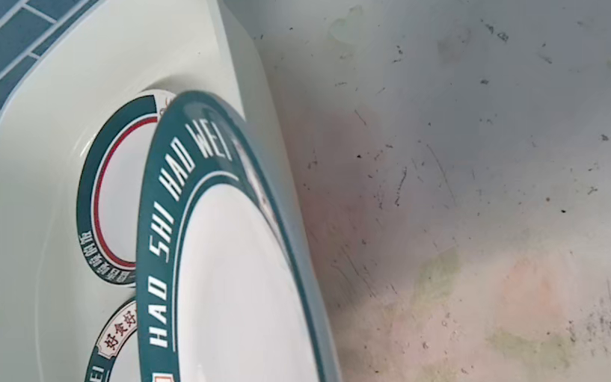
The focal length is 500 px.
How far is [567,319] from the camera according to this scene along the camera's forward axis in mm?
294

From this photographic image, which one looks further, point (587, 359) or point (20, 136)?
point (20, 136)

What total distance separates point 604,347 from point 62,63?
529mm

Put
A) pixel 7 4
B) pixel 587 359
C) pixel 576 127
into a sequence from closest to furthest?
pixel 587 359
pixel 576 127
pixel 7 4

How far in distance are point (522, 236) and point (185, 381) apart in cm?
23.2

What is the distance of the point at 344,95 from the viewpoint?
43.2cm

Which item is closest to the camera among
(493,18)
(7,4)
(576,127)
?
(576,127)

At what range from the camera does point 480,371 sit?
0.316 m

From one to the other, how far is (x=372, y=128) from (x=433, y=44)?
0.248 ft

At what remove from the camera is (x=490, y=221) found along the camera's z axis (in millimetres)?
336

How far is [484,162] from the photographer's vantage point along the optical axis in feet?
1.143

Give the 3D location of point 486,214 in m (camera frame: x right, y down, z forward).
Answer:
(0.126, 0.017, 0.338)

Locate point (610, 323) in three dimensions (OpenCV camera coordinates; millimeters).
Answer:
(182, 74, 281)

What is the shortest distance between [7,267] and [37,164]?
0.111 m

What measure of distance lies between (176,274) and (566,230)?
9.52 inches

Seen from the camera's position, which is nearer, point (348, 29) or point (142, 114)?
point (348, 29)

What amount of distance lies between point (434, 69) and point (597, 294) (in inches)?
7.58

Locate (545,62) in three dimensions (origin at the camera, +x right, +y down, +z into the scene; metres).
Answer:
(0.166, -0.081, 0.342)

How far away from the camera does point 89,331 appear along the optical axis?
51.5 cm

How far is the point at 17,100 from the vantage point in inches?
21.85

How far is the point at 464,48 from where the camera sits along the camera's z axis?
1.247 ft

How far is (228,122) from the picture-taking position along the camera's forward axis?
0.136 m

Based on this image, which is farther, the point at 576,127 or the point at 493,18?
the point at 493,18
